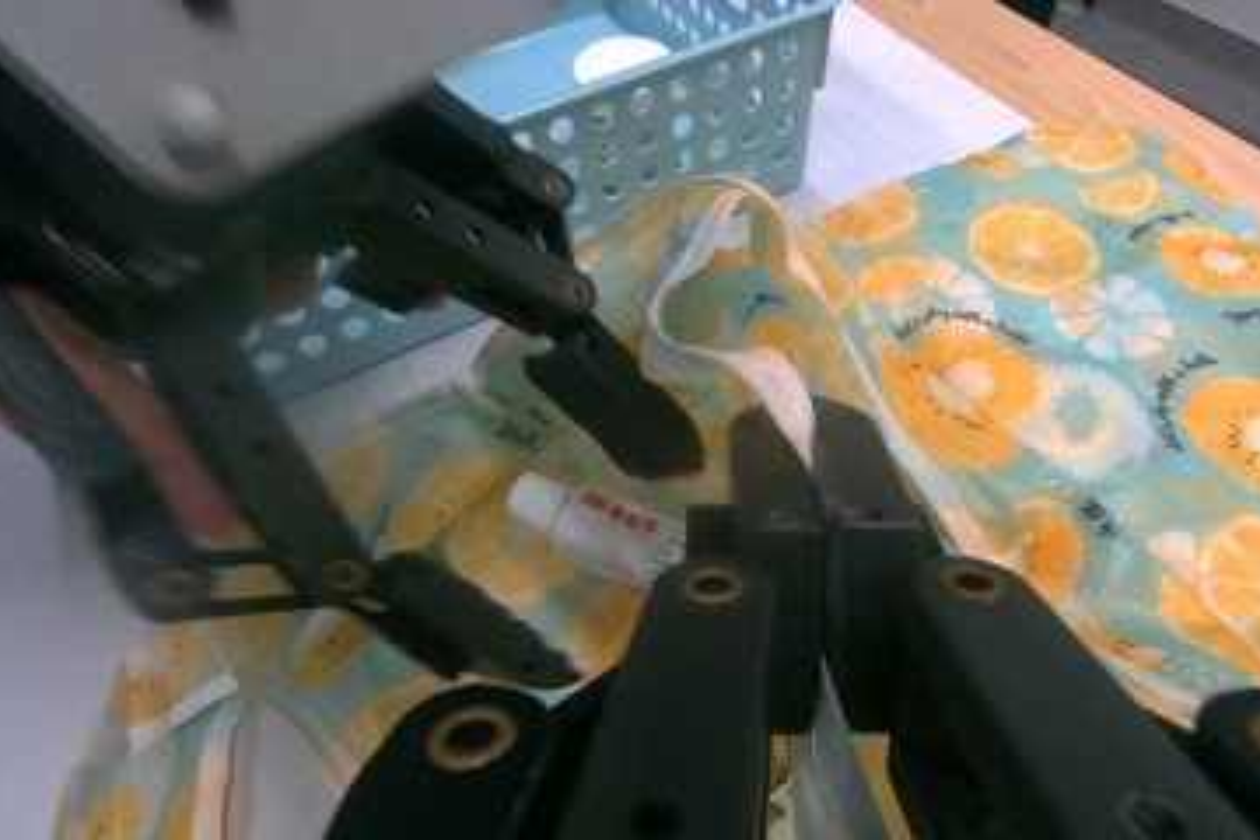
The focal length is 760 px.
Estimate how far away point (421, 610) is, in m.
0.129
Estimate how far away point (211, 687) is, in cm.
21.0
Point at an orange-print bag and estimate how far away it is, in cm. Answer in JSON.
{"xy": [1167, 411], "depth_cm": 25.5}
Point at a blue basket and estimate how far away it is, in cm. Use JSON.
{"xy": [698, 113], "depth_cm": 27.4}
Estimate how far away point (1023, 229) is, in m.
0.310
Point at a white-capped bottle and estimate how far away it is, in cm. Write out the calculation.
Location: (610, 533)
Edge pixels: (581, 563), (606, 495)
Size in pixels = sqrt((606 - 581)^2 + (563 - 495)^2) = 72 px
Real size ≈ 1.9 cm
Distance = focal length * real size / size in pixels = 760 * 1.9 / 72 = 20.1 cm
